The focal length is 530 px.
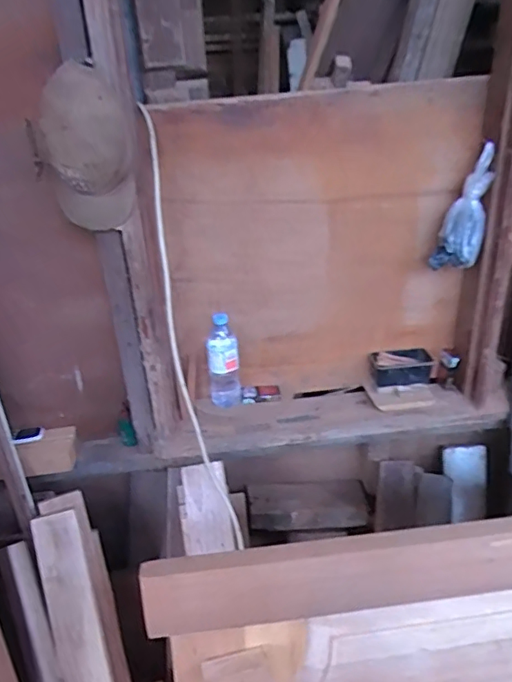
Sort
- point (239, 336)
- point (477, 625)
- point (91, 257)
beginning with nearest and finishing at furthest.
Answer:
point (477, 625), point (91, 257), point (239, 336)

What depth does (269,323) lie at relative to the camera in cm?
124.6

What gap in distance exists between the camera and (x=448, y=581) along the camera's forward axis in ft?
2.443

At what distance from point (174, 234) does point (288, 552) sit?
67.7 cm

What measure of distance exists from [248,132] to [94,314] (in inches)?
19.35

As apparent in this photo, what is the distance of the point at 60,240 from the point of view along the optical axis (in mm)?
1070

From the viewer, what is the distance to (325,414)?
4.176ft

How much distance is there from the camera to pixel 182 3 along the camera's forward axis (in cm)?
92.2

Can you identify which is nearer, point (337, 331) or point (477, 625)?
point (477, 625)

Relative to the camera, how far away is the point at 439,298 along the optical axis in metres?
1.241

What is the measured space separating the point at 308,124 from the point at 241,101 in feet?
0.431

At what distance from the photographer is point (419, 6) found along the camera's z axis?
37.64 inches

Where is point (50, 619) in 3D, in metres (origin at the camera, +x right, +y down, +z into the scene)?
(-0.415, 0.562, 1.043)

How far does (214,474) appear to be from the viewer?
1.139m

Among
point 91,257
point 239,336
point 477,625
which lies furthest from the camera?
point 239,336

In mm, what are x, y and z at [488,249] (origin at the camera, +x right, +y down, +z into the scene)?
(480, -187, 1106)

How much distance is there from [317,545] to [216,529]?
45.5 cm

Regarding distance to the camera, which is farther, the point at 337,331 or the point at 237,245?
the point at 337,331

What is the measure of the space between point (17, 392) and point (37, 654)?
0.541 m

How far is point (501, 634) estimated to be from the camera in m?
0.778

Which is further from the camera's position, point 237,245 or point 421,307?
point 421,307

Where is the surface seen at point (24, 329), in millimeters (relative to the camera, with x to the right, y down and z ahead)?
(-506, -25, 1145)

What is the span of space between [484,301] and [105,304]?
81.6 centimetres
